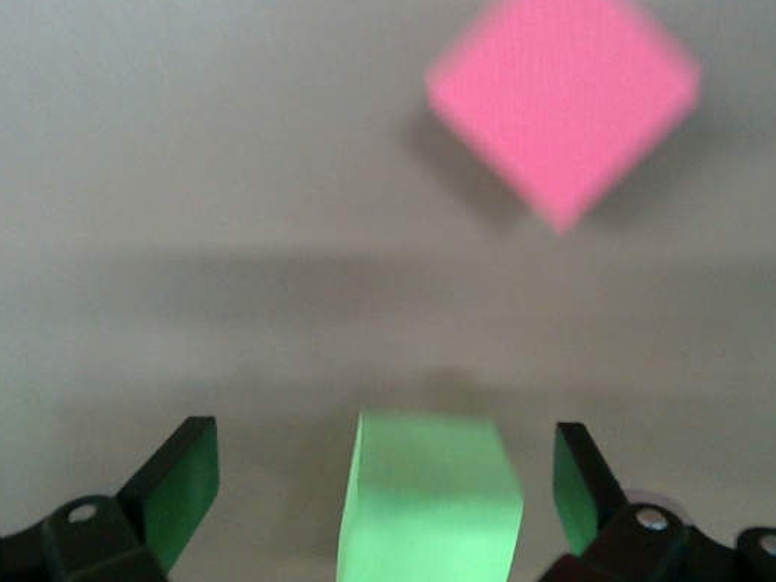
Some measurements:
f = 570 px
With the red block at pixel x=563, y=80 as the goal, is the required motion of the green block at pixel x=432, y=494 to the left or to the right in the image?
Right
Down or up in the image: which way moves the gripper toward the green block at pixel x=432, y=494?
Down
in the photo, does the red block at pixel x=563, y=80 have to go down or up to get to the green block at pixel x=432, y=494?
Down
